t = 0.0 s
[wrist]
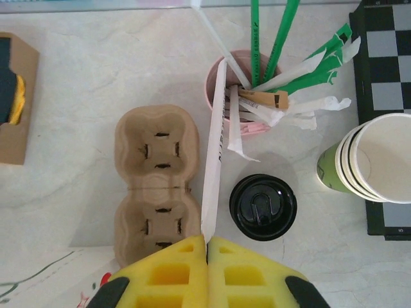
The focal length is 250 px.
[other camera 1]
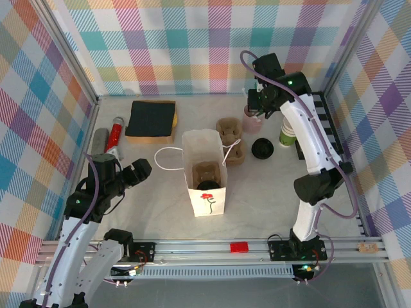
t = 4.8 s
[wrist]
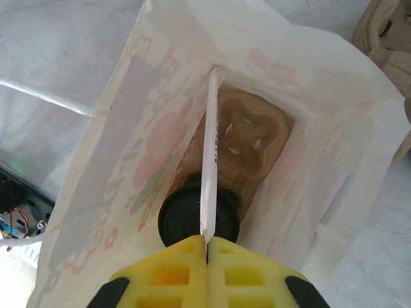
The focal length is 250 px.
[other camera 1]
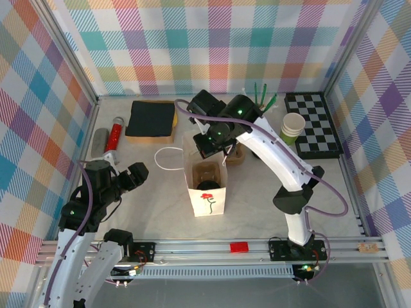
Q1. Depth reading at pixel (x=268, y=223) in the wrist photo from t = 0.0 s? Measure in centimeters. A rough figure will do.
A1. 36 centimetres

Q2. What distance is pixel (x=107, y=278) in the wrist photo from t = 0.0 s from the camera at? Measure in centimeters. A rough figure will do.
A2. 30 centimetres

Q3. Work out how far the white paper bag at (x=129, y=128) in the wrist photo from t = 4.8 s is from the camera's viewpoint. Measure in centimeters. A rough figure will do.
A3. 16 centimetres

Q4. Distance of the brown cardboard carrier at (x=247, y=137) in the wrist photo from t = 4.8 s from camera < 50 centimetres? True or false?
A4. True

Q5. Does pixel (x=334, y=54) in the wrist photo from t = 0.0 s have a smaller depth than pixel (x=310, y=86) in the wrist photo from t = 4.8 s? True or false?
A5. False

